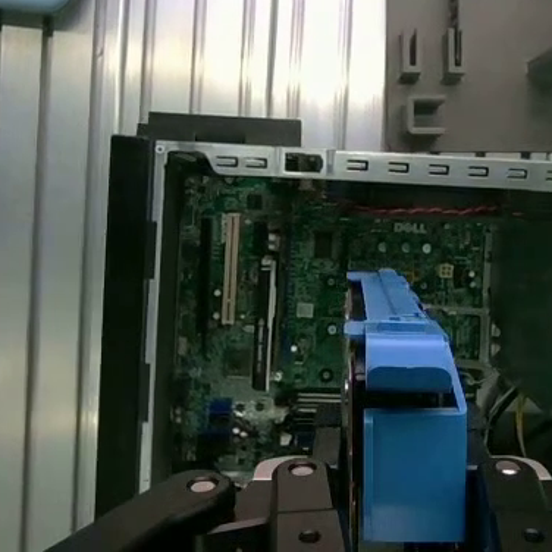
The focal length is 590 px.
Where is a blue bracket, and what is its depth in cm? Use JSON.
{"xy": [413, 445], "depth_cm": 11.8}
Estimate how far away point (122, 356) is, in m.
0.302
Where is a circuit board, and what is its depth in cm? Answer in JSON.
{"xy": [231, 398], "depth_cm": 46.0}
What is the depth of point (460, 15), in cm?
48.5
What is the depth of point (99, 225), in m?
0.471
